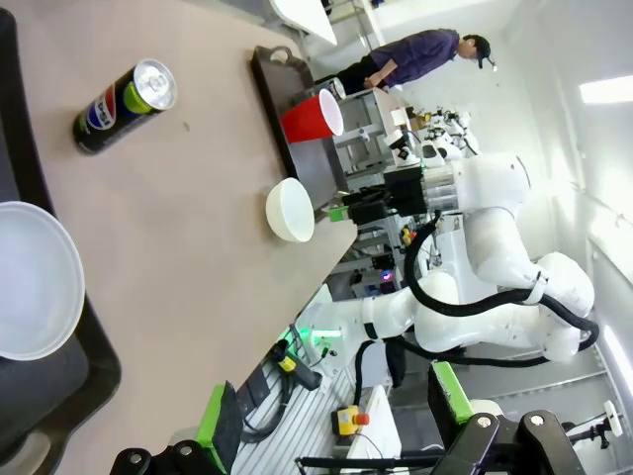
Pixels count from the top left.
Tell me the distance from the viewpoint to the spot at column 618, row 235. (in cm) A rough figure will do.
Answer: 248
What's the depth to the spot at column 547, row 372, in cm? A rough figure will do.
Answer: 336
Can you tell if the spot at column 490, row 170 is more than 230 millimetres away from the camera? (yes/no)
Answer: Yes
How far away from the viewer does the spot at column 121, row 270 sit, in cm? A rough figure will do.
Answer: 36
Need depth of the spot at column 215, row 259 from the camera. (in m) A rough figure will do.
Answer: 0.55
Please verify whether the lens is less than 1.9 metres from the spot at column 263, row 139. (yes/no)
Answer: Yes
